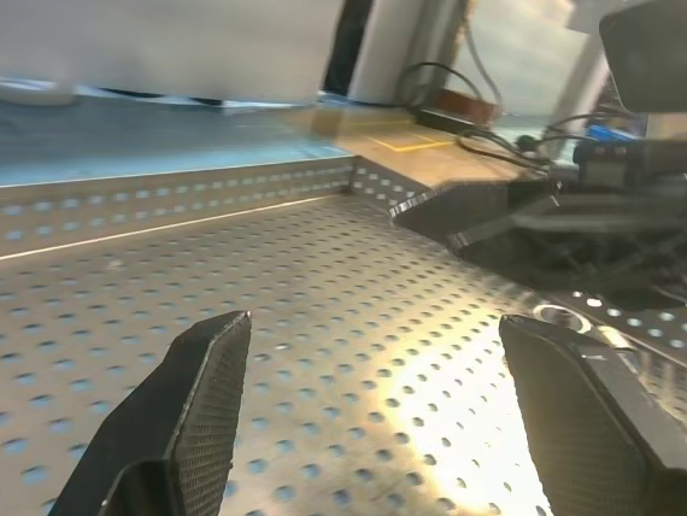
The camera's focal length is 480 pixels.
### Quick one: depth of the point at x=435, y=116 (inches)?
about 36.1 inches

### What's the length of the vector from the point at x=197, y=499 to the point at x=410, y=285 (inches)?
about 11.5 inches

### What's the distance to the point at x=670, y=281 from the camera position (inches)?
about 6.5 inches

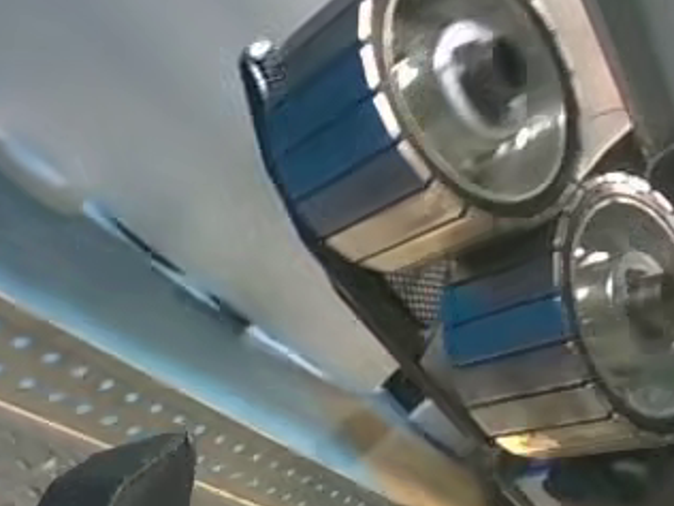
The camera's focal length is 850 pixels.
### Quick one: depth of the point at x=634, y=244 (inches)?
about 4.6 inches

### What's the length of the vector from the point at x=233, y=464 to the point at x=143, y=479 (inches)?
about 12.5 inches

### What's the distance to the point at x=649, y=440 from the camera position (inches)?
about 4.5 inches

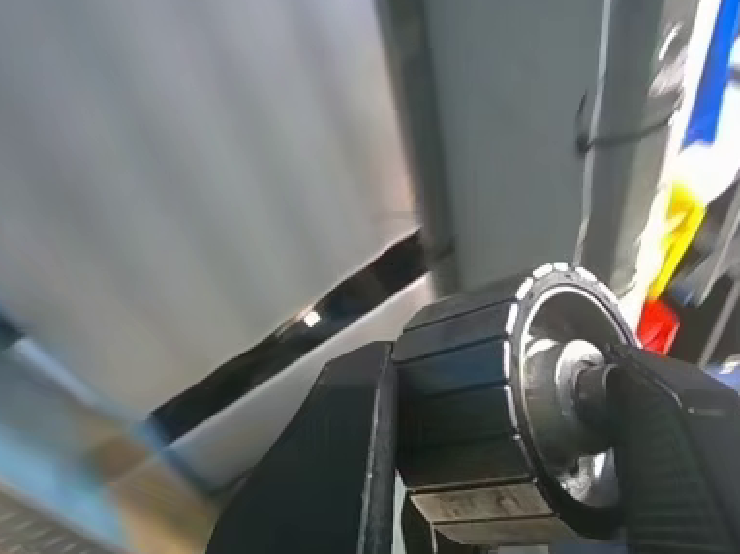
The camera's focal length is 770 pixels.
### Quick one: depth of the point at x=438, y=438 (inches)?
about 3.8 inches

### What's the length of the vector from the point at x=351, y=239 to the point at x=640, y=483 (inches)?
about 32.6 inches

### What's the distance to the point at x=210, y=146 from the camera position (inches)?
about 28.5 inches

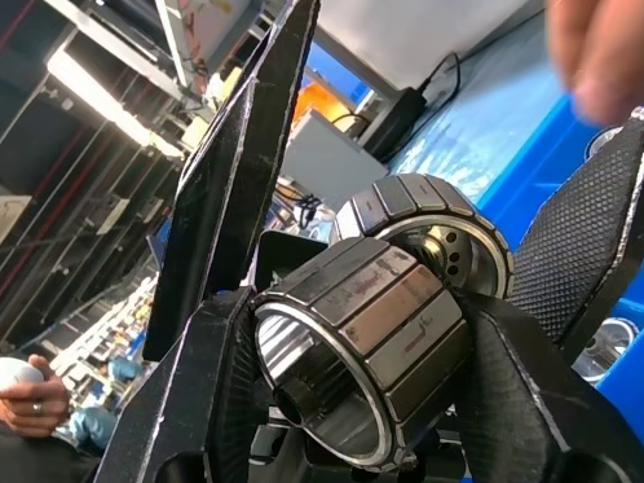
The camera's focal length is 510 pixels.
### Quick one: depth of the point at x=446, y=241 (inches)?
about 4.0 inches

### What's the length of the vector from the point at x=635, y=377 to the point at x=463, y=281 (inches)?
about 5.0 inches

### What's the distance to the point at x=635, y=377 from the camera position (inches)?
about 7.5 inches

